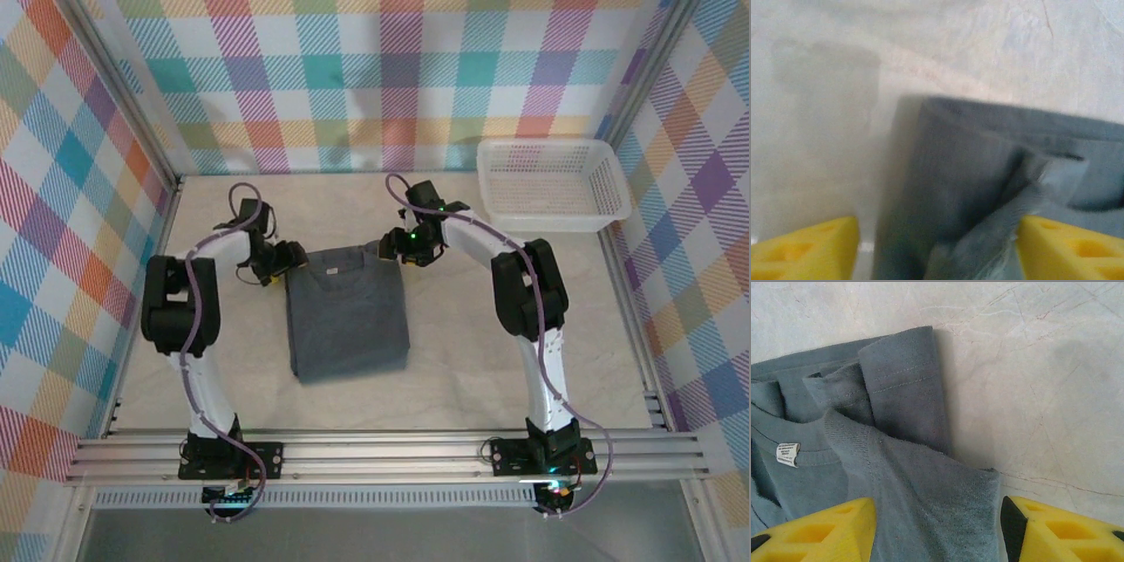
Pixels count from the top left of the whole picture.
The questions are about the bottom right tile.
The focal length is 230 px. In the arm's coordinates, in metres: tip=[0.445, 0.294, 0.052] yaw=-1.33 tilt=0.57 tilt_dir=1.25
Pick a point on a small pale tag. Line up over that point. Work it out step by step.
Small pale tag: pixel (787, 455)
Where the gripper would land: (952, 495)
Gap right in the image ≈ -0.146 m
Gap up in the image ≈ -0.003 m
Image right, in the arm's axes = (cos(yaw), sin(yaw)) = (cos(-1.33), sin(-1.33)) = (0.238, -0.971)
Image up, in the arm's axes = (-sin(yaw), cos(yaw)) = (0.971, 0.238)
Move = gap right · image right + gap up · image up = -0.146 · (0.238, -0.971) + (-0.003) · (0.971, 0.238) = (-0.038, 0.141) m
Goal = tip + move = (0.445, 0.294) + (-0.038, 0.141) = (0.407, 0.435) m
Distance to move = √((-0.038)² + 0.141²) = 0.146 m
Lined up before moving (within 0.02 m)? 0.146 ≥ 0.02, so no
